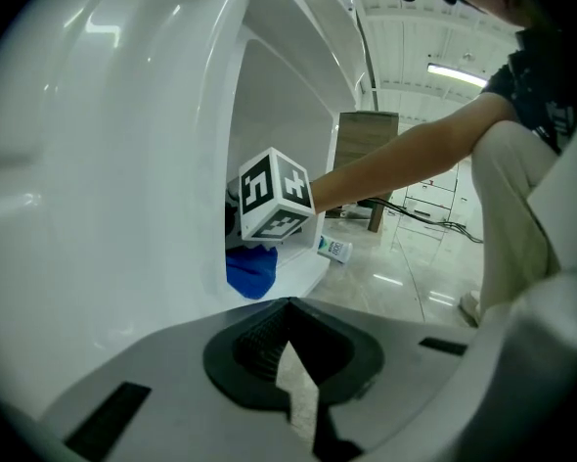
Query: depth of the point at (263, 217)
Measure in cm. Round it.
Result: 14 cm
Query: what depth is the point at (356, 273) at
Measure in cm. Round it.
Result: 40 cm
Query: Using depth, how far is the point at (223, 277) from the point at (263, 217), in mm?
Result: 75 mm
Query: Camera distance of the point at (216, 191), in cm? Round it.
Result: 11 cm
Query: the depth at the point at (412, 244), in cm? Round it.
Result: 72 cm
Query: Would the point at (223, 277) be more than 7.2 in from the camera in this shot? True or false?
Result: false
